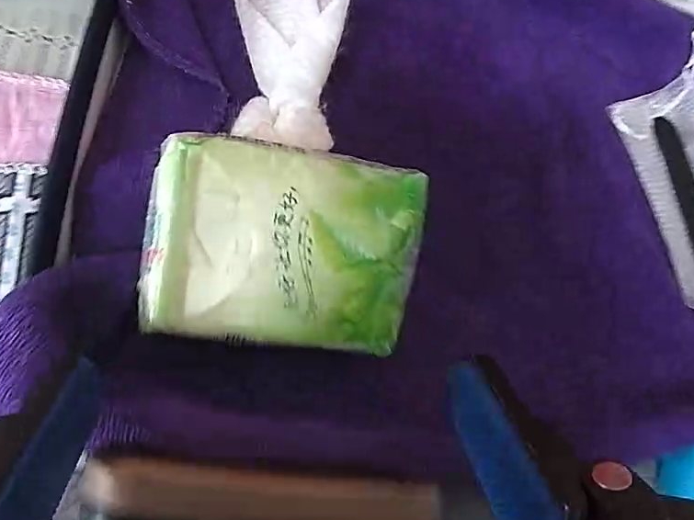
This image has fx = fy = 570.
Does the purple towel located at column 485, row 54 lie closer to the camera than the green tissue pack, or farther from it? Answer: Farther.
To put the green tissue pack where the purple towel located at column 485, row 54 is, should it go right or left in the photo? Answer: Right.
Should the green tissue pack go down or up in the frame in order to reach the purple towel located at column 485, row 54? Answer: Up.
